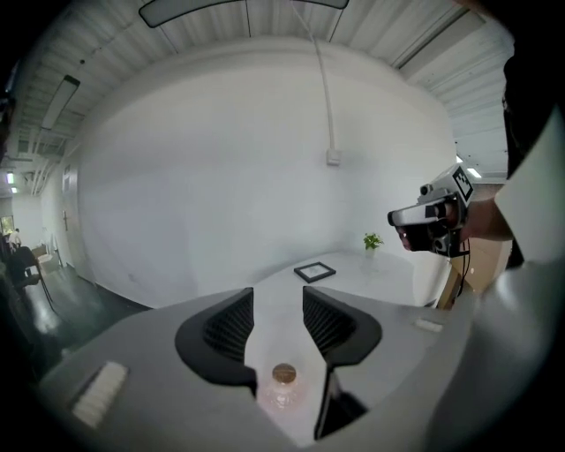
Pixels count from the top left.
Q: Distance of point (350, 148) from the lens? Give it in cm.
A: 77.4 cm.
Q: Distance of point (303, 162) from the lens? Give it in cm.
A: 77.7 cm.
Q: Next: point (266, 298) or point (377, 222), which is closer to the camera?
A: Point (266, 298).
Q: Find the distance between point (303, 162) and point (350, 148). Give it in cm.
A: 35.6 cm.
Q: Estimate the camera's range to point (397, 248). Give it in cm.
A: 90.9 cm.
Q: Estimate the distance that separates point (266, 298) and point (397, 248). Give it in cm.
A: 115.2 cm.
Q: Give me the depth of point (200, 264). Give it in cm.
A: 84.4 cm.
